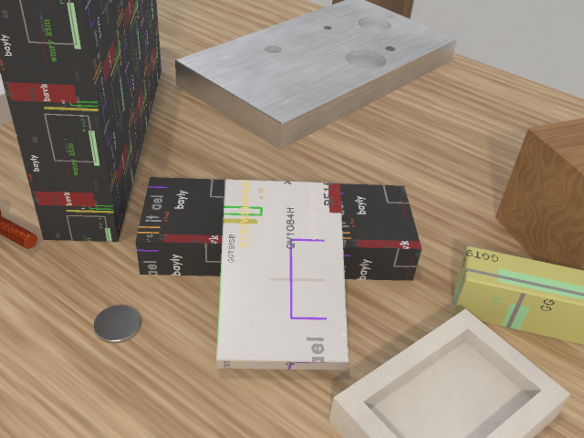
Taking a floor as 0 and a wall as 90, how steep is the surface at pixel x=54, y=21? roughly 90°
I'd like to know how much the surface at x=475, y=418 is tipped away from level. roughly 0°
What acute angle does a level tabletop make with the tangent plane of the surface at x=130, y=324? roughly 0°
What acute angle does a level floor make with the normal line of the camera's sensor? roughly 41°
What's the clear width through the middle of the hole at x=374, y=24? roughly 3 cm
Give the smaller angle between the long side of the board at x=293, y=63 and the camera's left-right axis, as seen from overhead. roughly 46°
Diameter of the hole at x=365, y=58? roughly 3 cm
